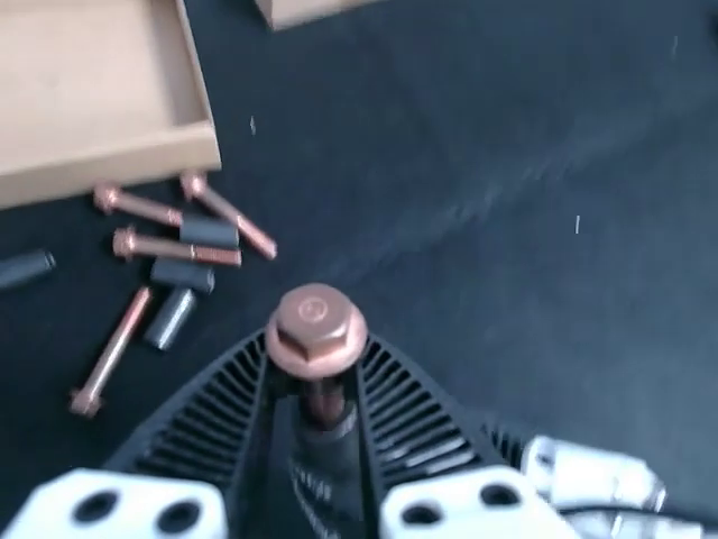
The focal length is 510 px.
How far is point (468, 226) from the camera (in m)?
0.353
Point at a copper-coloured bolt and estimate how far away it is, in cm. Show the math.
Pixel: (128, 244)
Edges: (113, 242), (228, 249)
Apparent size = √((228 - 113)² + (249 - 242)²) = 115 px
Actual size ≈ 6.5 cm
Distance = focal length × actual size / apparent size = 510 × 6.5 / 115 = 28.8 cm
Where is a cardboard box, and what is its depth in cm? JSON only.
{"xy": [106, 103], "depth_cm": 32.4}
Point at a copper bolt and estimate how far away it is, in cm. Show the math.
Pixel: (195, 188)
Edges: (182, 174), (272, 259)
Apparent size = √((272 - 182)² + (259 - 174)²) = 124 px
Actual size ≈ 7.6 cm
Distance = focal length × actual size / apparent size = 510 × 7.6 / 124 = 31.3 cm
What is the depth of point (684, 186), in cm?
39.4
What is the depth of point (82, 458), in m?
0.265
